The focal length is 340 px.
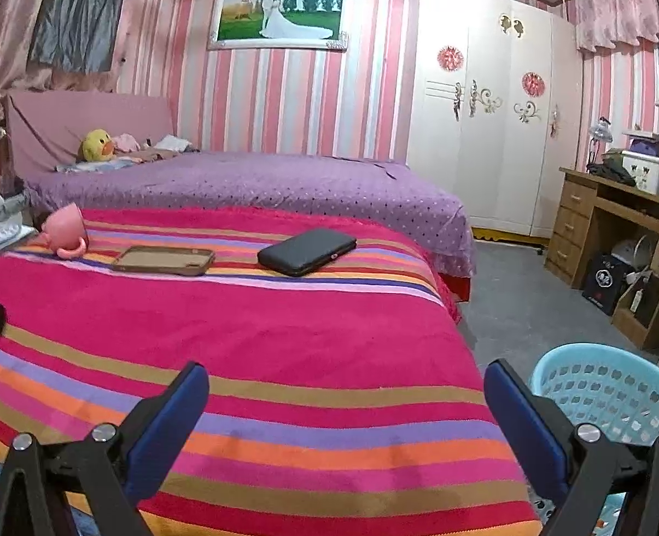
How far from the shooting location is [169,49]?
2590 millimetres

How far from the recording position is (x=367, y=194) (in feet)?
3.854

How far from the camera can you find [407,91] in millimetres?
2742

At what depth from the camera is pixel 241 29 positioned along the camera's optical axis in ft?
8.318

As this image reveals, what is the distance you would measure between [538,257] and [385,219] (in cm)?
184.2

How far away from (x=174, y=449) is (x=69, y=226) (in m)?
0.513

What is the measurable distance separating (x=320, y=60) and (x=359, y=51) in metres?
0.361

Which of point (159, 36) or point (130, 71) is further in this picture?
point (159, 36)

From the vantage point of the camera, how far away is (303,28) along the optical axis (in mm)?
2533

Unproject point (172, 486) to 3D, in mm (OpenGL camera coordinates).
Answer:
(-96, -131, -156)

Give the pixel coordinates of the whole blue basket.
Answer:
(623, 413)

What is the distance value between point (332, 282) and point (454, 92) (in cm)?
240.9

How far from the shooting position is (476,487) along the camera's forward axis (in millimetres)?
167

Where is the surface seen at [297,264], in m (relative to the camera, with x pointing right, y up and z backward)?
(-0.042, 0.004, -0.436)

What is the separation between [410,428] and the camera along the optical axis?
21.6cm

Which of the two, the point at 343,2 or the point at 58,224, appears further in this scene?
the point at 343,2

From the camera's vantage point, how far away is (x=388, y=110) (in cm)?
282.6

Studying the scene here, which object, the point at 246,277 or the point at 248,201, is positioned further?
the point at 248,201
